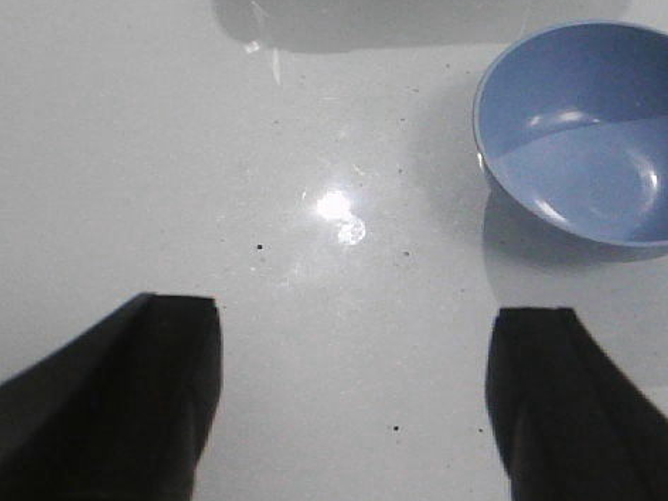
Depth-wise, which is further back, the spot at (462, 265) or the spot at (388, 92)? Tell me briefly. -> The spot at (388, 92).
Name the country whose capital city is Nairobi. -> Nairobi is the capital of Kenya.
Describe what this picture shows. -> A blue bowl sits on a glossy, pale surface with a few dark specks, with two dark, blurry gripper fingers at the bottom of the view.
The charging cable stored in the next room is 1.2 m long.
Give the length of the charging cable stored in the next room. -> The charging cable is 1.2 m long.
camera to the blue bowl at (620, 133) longer than camera to the spot at (146, 341)? (Y/N) -> Y
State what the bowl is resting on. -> A shiny, pale surface
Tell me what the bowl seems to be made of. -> It seems to be made of smooth plastic.
Quick one: depth of the spot at (174, 187)? Tell me briefly. -> It's about 15 inches away.
